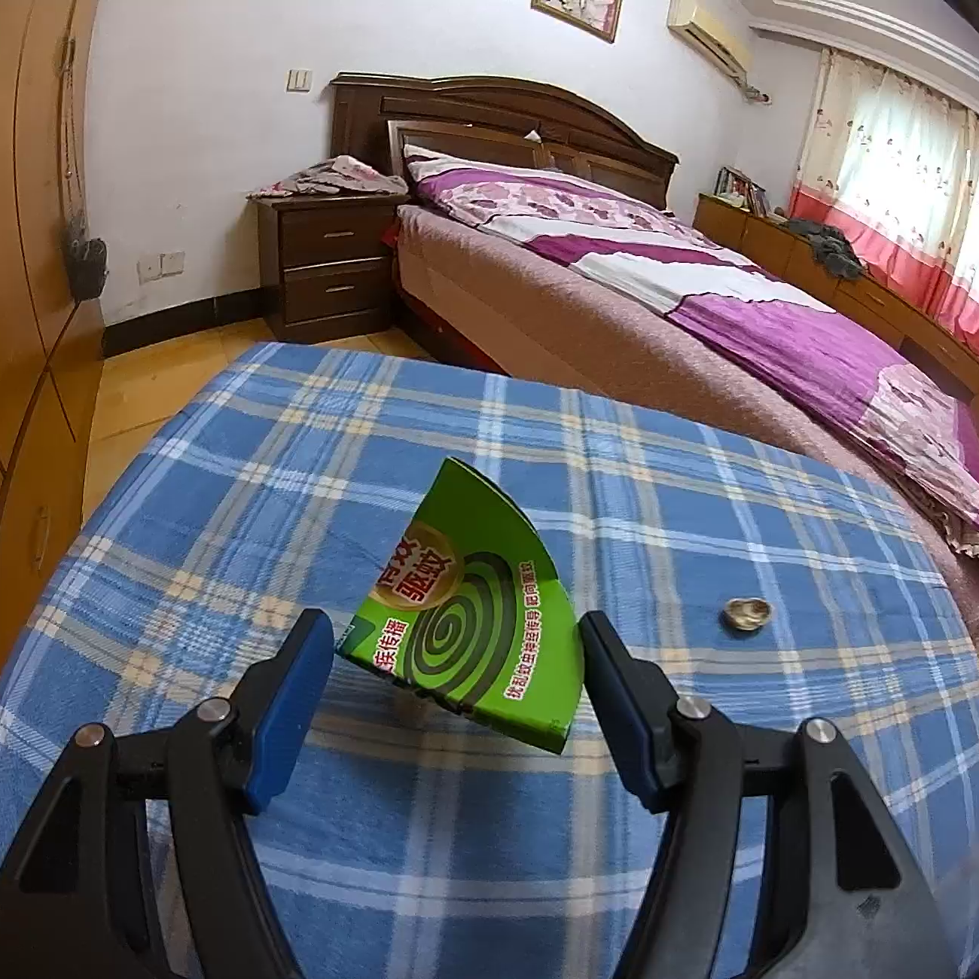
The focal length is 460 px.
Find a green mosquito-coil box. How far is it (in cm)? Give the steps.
Location: (465, 611)
Edge pixels: (445, 708), (536, 529)
Span in the image = sqrt((536 - 445)**2 + (708 - 529)**2) = 201 px
True span ~ 5.1 cm
Distance from the camera = focal length * true span / span in the image = 460 * 5.1 / 201 = 11.7 cm
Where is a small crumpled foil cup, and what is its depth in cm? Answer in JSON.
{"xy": [745, 612], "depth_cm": 17.3}
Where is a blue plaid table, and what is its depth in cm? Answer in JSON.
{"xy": [315, 483], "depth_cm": 20.1}
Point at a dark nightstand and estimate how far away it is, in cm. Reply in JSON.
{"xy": [330, 257], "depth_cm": 131.0}
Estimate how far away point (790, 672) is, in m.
0.16
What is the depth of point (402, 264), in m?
1.38
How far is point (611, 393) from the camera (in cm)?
87.3
